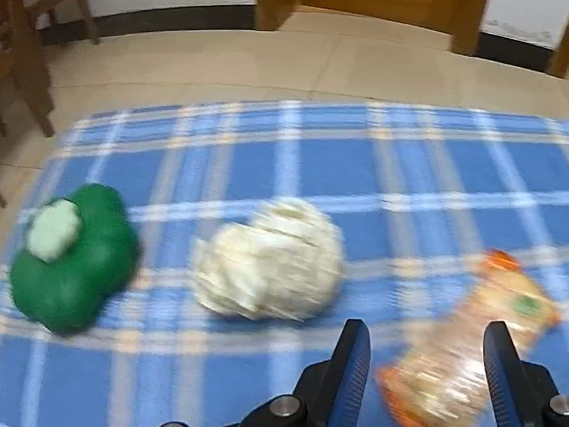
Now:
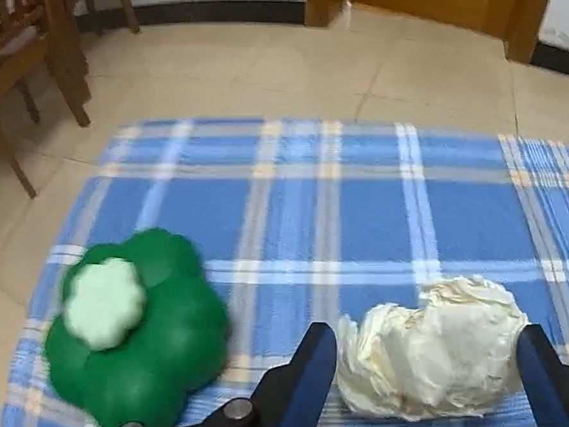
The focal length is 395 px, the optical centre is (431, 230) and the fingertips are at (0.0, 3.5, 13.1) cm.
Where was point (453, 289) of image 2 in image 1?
[268, 218]
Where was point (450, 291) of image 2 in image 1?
[265, 220]
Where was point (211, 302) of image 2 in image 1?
[126, 230]
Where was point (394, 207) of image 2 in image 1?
[270, 160]
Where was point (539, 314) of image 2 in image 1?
[372, 236]
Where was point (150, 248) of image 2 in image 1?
[88, 196]
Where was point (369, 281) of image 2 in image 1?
[243, 214]
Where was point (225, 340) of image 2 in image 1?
[134, 258]
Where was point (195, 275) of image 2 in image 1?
[116, 211]
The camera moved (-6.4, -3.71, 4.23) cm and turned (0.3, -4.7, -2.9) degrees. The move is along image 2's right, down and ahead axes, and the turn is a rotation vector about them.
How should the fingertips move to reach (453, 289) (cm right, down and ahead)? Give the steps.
Match in image 1: (268, 218)
Lens distortion: too large to triangulate
Estimated depth ≈ 13.9 cm
Right of the camera = (x - centre x) * depth / focal length = (453 - 431) * 13.9 / 395 = 0.8 cm
Down from the camera = (y - centre y) * depth / focal length = (289 - 230) * 13.9 / 395 = 2.1 cm
Offset = (right, down, depth) - fingertips = (0.8, 2.1, 13.9) - (0.0, 3.5, 13.1) = (0.8, -1.4, 0.8) cm
Between the fingers? maybe
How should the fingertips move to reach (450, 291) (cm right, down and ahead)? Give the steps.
Match in image 1: (265, 220)
Lens distortion: too large to triangulate
Estimated depth ≈ 13.9 cm
Right of the camera = (x - centre x) * depth / focal length = (450 - 431) * 13.9 / 395 = 0.7 cm
Down from the camera = (y - centre y) * depth / focal length = (291 - 230) * 13.9 / 395 = 2.1 cm
Offset = (right, down, depth) - fingertips = (0.7, 2.1, 13.9) - (0.0, 3.5, 13.1) = (0.7, -1.4, 0.8) cm
Between the fingers? maybe
